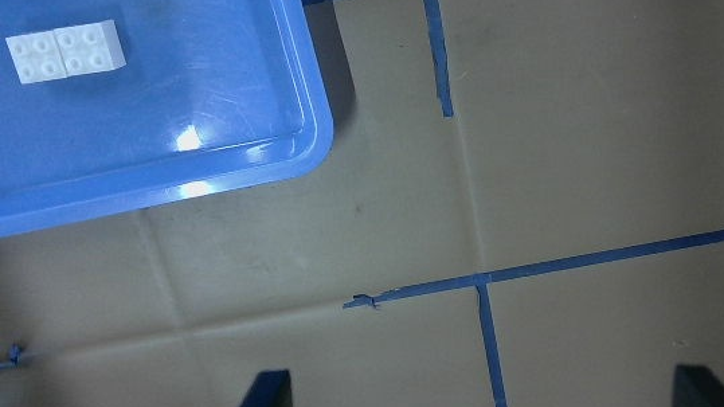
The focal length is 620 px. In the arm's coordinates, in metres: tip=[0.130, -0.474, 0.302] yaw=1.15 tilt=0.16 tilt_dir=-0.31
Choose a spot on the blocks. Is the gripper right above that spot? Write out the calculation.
Blocks: pixel (65, 53)
Going straight down, the gripper lands at: (441, 123)
Error right in the picture ≈ -0.249 m
Error up in the picture ≈ 0.060 m
Picture right, in the arm's axes = (cos(yaw), sin(yaw)) = (cos(1.15), sin(1.15)) = (0.408, 0.913)
Picture up, in the arm's axes = (-sin(yaw), cos(yaw)) = (-0.913, 0.408)
Move = error right × picture right + error up × picture up = -0.249 × (0.408, 0.913) + 0.060 × (-0.913, 0.408) = (-0.156, -0.203) m
New position = tip + move = (0.130, -0.474) + (-0.156, -0.203) = (-0.026, -0.677) m
Distance to move = √((-0.156)² + (-0.203)²) = 0.256 m
Lined up (within 0.02 m)? 0.256 ≥ 0.02, so no
